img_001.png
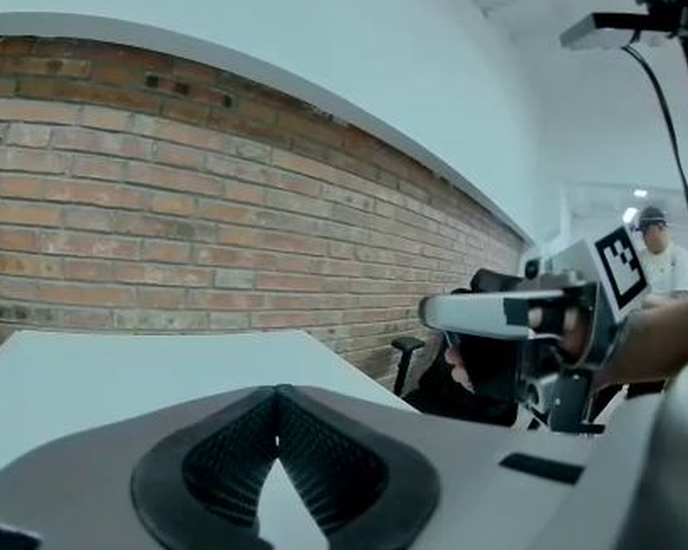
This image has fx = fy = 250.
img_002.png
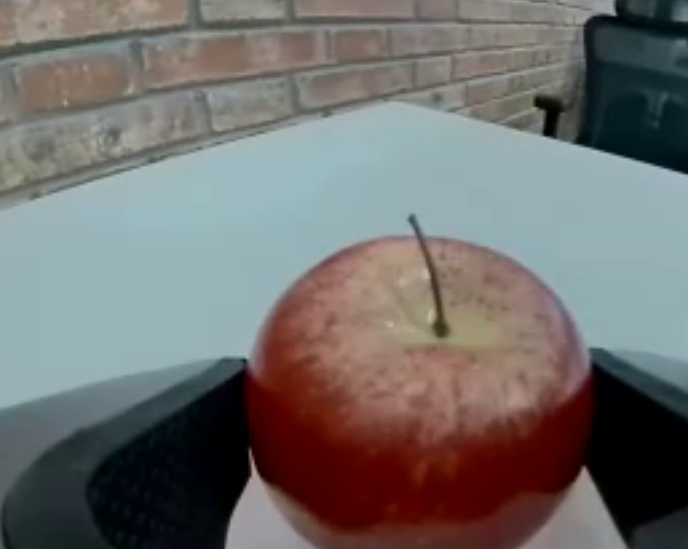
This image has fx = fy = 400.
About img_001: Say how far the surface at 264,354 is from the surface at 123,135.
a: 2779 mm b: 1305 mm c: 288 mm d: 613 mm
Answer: d
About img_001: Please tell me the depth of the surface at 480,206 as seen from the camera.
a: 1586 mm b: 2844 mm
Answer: a
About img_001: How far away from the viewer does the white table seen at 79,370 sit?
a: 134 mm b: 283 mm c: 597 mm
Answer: b
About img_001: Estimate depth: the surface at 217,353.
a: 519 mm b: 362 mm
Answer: a
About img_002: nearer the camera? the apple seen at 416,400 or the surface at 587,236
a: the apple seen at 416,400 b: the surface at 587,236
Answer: a
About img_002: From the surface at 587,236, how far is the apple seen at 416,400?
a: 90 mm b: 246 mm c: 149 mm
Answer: b
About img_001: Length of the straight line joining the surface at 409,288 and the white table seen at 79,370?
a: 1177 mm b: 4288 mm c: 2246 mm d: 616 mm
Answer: a
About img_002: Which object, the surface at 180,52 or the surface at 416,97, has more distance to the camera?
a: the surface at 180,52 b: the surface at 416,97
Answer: b
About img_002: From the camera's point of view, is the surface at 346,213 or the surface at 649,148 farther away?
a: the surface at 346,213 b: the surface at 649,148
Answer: b
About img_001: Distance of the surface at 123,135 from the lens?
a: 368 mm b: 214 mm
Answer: a
